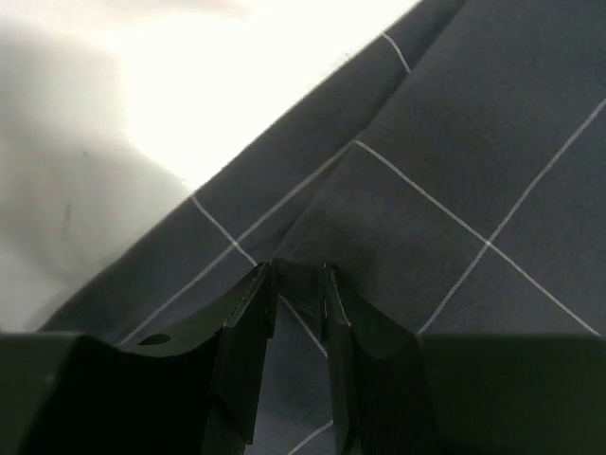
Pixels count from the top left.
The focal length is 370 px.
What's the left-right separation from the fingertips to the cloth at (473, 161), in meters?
right: 0.070m
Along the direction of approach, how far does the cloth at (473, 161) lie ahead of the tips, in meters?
~0.032m
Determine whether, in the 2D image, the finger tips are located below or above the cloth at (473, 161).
below
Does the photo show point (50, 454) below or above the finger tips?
below
